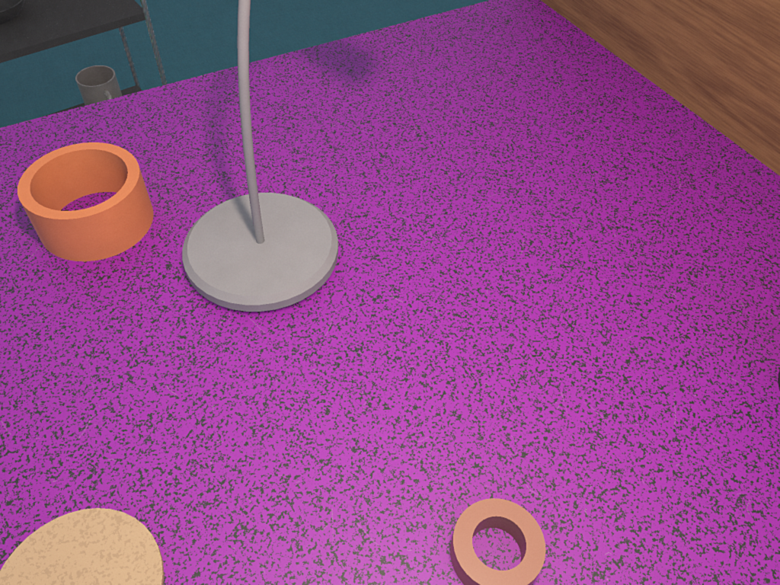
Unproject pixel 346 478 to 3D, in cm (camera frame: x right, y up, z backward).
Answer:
(-2.9, -12.2, -44.4)

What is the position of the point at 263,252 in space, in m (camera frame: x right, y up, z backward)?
(-0.101, 0.032, -0.546)

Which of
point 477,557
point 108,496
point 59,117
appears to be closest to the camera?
point 477,557

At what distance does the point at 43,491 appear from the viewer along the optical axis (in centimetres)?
43.3

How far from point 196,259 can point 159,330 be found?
0.210 ft

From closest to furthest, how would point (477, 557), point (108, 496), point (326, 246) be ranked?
1. point (477, 557)
2. point (108, 496)
3. point (326, 246)

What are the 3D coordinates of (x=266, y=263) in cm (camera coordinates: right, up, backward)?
(-9.8, 2.3, -53.8)

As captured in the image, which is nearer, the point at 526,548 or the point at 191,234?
the point at 526,548

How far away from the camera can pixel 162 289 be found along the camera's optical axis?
1.780 feet

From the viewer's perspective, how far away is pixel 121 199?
53.8cm

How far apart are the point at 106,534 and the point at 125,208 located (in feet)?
0.837

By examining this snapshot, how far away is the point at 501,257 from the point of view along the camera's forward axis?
22.59 inches

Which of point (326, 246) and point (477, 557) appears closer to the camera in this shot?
point (477, 557)

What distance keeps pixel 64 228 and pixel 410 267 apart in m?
0.275

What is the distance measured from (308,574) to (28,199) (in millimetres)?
362

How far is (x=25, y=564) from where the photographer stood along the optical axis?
0.400m

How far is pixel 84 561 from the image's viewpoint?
40.2 centimetres

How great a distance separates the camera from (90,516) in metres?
0.420

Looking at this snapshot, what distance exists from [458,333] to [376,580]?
0.193 m

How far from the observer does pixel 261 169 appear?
63.9cm

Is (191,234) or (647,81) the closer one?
(191,234)

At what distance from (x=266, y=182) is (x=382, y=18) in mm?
2243

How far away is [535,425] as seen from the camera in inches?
18.60
